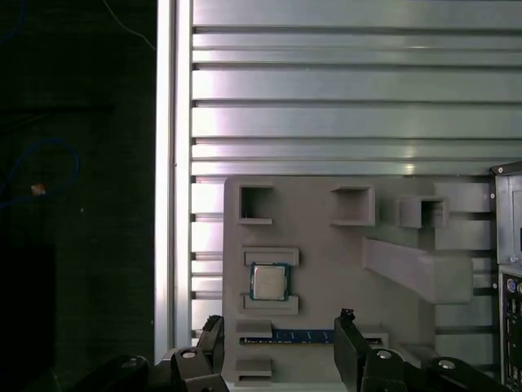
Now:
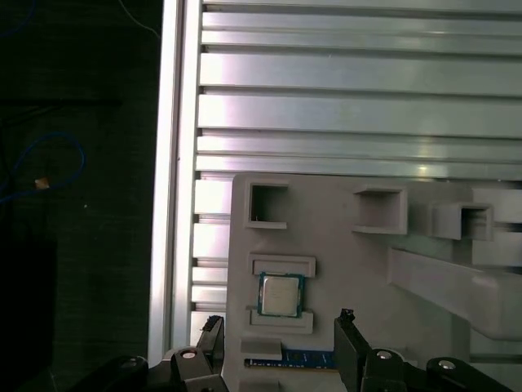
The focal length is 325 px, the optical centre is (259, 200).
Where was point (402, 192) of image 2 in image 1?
[370, 189]
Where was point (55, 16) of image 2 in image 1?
[44, 24]
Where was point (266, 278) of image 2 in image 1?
[256, 267]
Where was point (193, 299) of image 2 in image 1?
[193, 289]
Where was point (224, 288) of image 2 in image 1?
[220, 278]
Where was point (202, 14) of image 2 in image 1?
[192, 35]
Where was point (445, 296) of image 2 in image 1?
[403, 274]
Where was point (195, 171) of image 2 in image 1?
[191, 175]
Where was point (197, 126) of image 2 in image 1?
[191, 135]
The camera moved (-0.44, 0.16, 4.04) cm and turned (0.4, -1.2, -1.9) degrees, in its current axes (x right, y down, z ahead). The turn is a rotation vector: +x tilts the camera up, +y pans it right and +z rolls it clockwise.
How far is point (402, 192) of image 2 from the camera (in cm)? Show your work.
Match in image 1: (370, 189)
Lens distortion: small
With the camera's turn undone = (370, 189) rotated by (-0.4, 1.2, 1.9) degrees = (378, 195)
Parallax in x = 378 − 402 = -24 px
Pixels from centre = 378 − 259 = 119 px
Depth = (focal length × move right − pixels from centre × move ahead) ÷ parallax = (325 × (-0.44) − 119 × 4.04) ÷ (-24) = (-143 − 480.76) ÷ (-24) = -623.76 ÷ (-24) = 26.0 cm
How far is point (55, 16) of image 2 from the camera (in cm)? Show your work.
Match in image 1: (44, 24)
Lens distortion: small
With the camera's turn undone = (44, 24) rotated by (-0.4, 1.2, 1.9) degrees = (60, 22)
Parallax in y = 22 − 16 = 6 px, too small to triangulate
Depth by eye ≈ 119.2 cm
